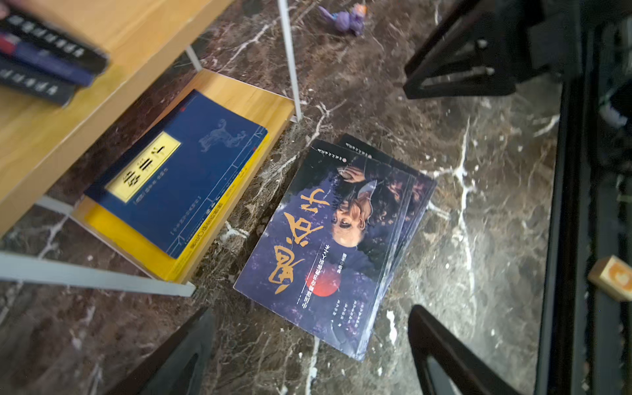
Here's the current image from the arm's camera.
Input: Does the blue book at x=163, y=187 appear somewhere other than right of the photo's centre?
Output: yes
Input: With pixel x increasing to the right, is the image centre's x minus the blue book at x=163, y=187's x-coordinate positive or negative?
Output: positive
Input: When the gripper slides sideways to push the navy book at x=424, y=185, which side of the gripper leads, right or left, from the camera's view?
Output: right
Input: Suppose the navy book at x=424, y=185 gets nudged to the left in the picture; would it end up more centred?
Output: yes
